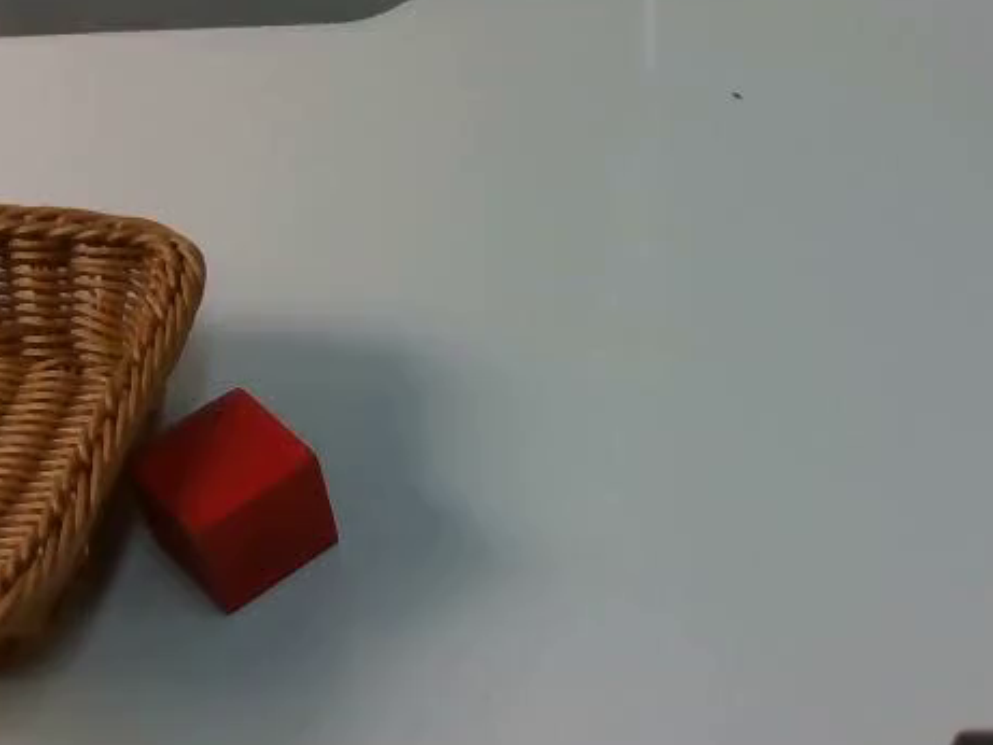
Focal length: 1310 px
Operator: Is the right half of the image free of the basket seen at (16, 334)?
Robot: Yes.
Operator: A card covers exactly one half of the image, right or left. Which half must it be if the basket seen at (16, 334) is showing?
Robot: Right.
